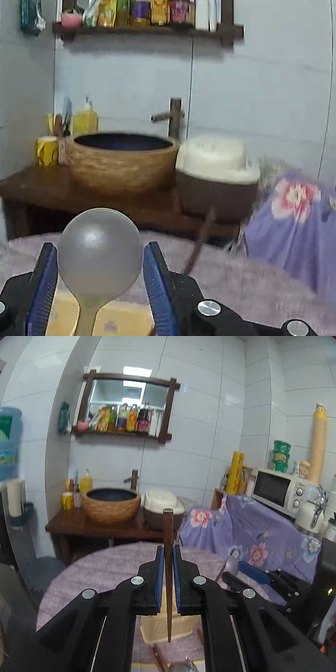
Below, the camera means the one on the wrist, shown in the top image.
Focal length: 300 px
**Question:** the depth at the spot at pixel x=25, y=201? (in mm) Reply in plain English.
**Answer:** The camera is separated from the spot at pixel x=25, y=201 by 877 mm.

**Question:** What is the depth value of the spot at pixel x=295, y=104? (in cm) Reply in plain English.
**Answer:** The distance from the camera to the spot at pixel x=295, y=104 is 114.8 cm.

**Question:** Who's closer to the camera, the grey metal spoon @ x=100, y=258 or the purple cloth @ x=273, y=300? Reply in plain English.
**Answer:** Between the grey metal spoon @ x=100, y=258 and the purple cloth @ x=273, y=300, the one closer to the camera is the grey metal spoon.

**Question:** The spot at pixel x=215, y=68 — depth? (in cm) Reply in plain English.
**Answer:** Seen from the camera, the spot at pixel x=215, y=68 lies at a depth of 115.4 cm.

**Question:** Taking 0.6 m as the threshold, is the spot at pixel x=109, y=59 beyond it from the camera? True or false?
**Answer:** True

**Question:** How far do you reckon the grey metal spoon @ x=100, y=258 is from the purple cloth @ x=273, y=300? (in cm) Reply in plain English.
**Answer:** The straight-line distance between the grey metal spoon @ x=100, y=258 and the purple cloth @ x=273, y=300 is 47.7 cm.

